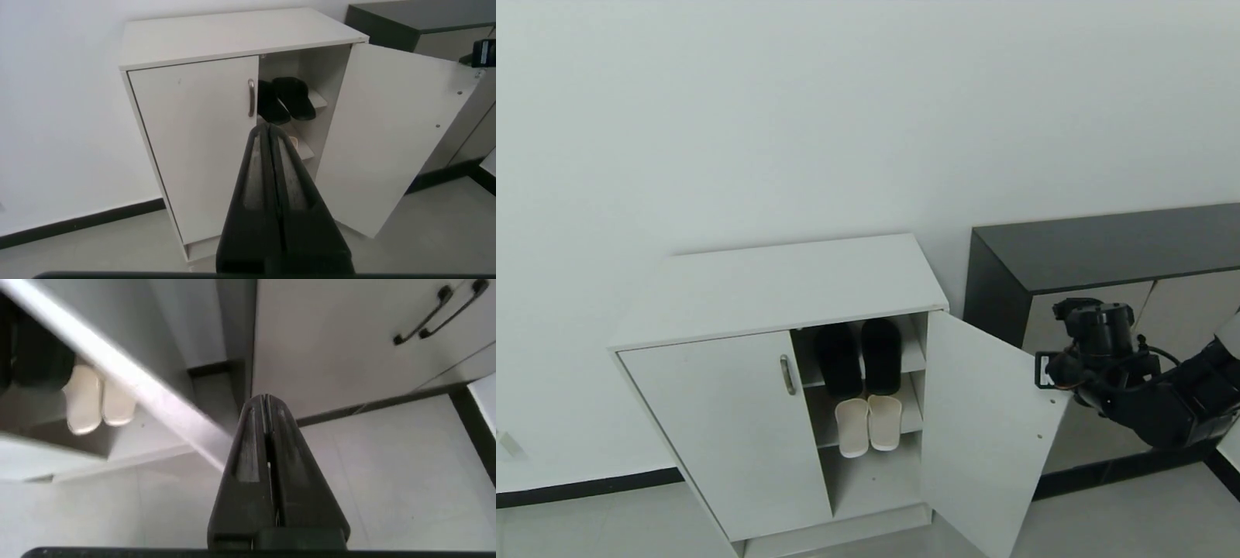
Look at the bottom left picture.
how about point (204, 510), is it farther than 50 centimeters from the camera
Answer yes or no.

yes

